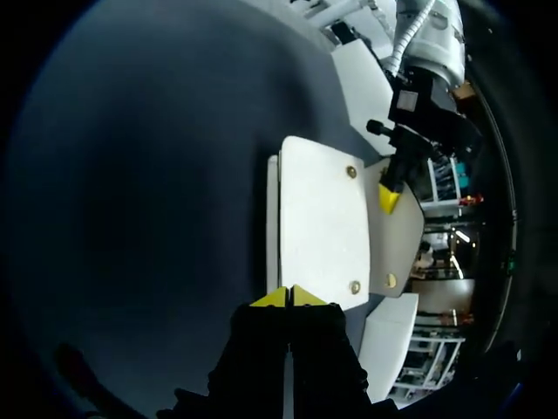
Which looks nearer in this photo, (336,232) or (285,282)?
(285,282)

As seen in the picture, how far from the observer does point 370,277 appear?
24.1 centimetres

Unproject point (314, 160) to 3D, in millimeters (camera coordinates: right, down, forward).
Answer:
(29, -63, 199)

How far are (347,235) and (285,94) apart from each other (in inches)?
10.08

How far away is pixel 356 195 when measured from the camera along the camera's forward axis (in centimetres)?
22.9

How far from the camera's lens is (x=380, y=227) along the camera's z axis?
0.763 ft

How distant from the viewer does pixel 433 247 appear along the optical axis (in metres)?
2.90

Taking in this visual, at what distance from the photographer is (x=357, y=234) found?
0.22 metres

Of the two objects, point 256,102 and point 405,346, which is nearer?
point 256,102

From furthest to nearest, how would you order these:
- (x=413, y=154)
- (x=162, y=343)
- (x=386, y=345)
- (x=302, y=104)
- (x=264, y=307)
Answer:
(x=386, y=345), (x=302, y=104), (x=413, y=154), (x=162, y=343), (x=264, y=307)

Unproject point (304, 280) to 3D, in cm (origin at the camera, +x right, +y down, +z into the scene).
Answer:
(1.6, 6.3, 17.4)

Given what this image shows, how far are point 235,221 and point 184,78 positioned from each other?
187 millimetres

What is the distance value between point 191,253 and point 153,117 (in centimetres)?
14.4

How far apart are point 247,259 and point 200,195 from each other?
0.09 m

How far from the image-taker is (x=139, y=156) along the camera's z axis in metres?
0.12

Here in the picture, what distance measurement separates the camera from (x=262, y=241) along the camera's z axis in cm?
22.1

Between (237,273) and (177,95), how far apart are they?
21.3 cm

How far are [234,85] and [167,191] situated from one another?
6.78 inches

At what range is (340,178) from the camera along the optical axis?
0.711 ft

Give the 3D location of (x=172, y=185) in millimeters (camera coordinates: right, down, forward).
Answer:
(-109, -29, 147)

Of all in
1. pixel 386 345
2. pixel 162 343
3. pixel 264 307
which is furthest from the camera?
pixel 386 345

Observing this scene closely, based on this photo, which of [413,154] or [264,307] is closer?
[264,307]

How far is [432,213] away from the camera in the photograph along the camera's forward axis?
2034mm
